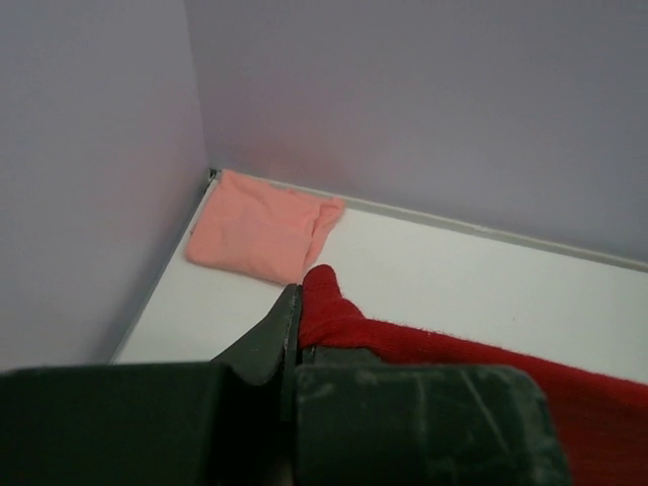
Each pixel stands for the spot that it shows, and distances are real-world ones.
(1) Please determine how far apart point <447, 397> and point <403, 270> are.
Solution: Approximately 0.748 meters
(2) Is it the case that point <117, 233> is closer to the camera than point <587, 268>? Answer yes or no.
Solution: Yes
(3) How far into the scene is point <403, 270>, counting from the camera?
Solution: Approximately 0.767 meters
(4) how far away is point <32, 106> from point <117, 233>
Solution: Approximately 0.232 meters
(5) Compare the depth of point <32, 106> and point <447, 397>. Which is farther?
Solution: Point <32, 106>
